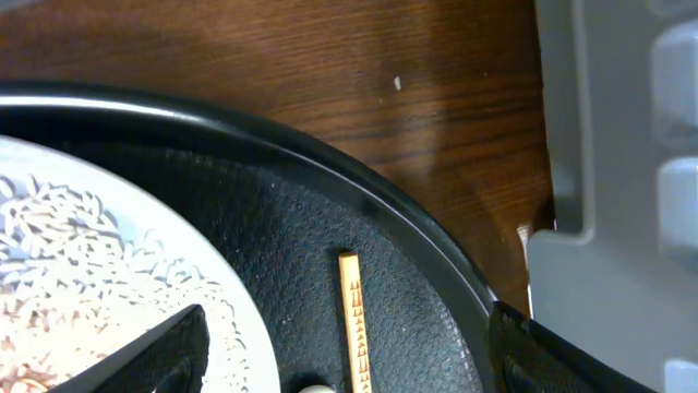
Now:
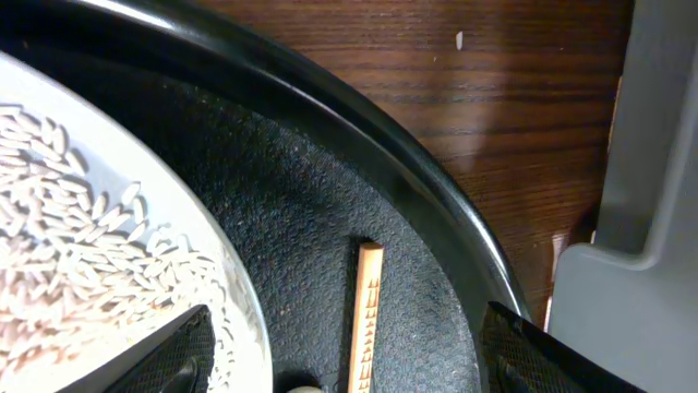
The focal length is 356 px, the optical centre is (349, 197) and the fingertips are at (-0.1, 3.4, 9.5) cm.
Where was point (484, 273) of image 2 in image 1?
[455, 269]
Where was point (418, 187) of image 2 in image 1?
[379, 201]
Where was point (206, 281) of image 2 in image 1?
[217, 301]
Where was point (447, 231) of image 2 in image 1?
[414, 237]
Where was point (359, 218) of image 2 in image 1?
[334, 233]
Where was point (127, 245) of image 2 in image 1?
[152, 280]
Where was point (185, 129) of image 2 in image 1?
[186, 184]
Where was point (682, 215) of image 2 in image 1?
[602, 192]
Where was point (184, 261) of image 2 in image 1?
[198, 287]
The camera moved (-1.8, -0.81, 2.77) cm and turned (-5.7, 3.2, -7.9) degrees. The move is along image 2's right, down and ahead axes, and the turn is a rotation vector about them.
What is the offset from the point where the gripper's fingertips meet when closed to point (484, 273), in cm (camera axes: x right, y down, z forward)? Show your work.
Match in image 1: (455, 269)
Lens distortion: small
Corrected for the turn = (455, 269) rotated by (5.7, -3.2, 7.9) degrees = (424, 244)
Disparity in x = 424 - 484 = -60 px
Pixels from centre = 424 - 349 = 75 px
Depth = (focal length × move right - pixels from centre × move ahead) / disparity = (356 × (-1.8) - 75 × 2.77) / (-60) = (-640.8 - 207.75) / (-60) = -848.55 / (-60) = 14.1 cm
Right of the camera = (x - centre x) × depth / focal length = (484 - 349) × 14.1 / 356 = 5.3 cm
Down from the camera = (y - centre y) × depth / focal length = (273 - 197) × 14.1 / 356 = 3.0 cm
Offset = (right, down, depth) - fingertips = (5.3, 3.0, 14.1) - (-0.1, 3.4, 9.5) = (5.4, -0.4, 4.6) cm
Would closing now pinch that exact spot? no
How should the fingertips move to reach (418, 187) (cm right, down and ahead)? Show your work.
Match in image 1: (379, 201)
Lens distortion: small
Corrected for the turn = (379, 201) rotated by (5.7, -3.2, 7.9) degrees = (361, 168)
Disparity in x = 361 - 418 = -57 px
Pixels from centre = 361 - 349 = 12 px
Depth = (focal length × move right - pixels from centre × move ahead) / disparity = (356 × (-1.8) - 12 × 2.77) / (-57) = (-640.8 - 33.24) / (-57) = -674.04 / (-57) = 11.8 cm
Right of the camera = (x - centre x) × depth / focal length = (418 - 349) × 11.8 / 356 = 2.3 cm
Down from the camera = (y - centre y) × depth / focal length = (187 - 197) × 11.8 / 356 = -0.3 cm
Offset = (right, down, depth) - fingertips = (2.3, -0.3, 11.8) - (-0.1, 3.4, 9.5) = (2.4, -3.7, 2.3) cm
Would closing now pinch that exact spot? no
